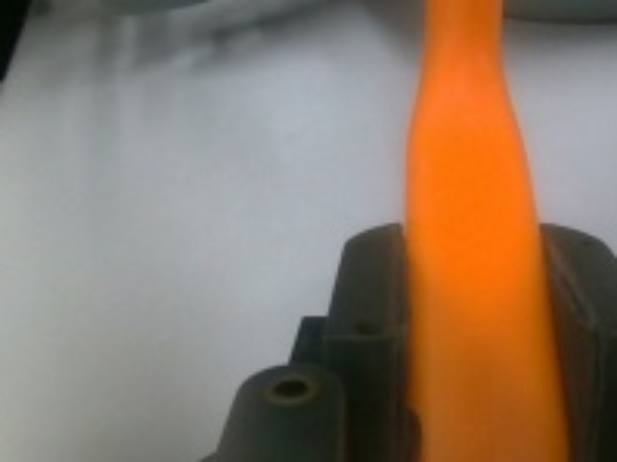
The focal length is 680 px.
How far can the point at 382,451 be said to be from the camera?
0.252 feet

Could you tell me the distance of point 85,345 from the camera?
210mm

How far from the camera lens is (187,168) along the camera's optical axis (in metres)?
0.25

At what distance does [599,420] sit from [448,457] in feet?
0.06

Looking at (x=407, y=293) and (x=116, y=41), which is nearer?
(x=407, y=293)

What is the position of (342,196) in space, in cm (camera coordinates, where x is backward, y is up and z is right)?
(-21.2, 1.1, 1.2)

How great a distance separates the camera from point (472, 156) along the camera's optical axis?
0.292 feet

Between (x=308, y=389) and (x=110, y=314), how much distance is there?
0.15 metres

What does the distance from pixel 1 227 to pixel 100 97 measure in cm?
7.0

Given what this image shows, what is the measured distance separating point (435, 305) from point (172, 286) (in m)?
0.14

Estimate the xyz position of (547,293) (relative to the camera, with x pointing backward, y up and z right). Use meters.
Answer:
(-0.087, -0.008, 0.032)

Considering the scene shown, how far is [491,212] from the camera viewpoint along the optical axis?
86 millimetres

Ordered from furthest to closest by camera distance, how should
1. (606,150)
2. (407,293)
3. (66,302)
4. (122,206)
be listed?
(122,206) > (66,302) > (606,150) > (407,293)

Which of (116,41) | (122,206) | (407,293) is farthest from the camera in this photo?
(116,41)

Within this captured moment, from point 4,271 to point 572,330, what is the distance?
0.708ft

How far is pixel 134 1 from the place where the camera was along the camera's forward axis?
10.65 inches

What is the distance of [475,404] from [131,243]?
173 millimetres

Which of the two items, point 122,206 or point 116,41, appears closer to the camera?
point 122,206

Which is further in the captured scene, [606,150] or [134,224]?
[134,224]

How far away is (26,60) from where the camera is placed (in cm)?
34.5

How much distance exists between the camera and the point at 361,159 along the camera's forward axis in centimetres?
22.0

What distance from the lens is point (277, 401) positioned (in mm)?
70

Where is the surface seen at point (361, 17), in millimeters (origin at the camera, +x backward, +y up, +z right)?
(-274, 87, 22)
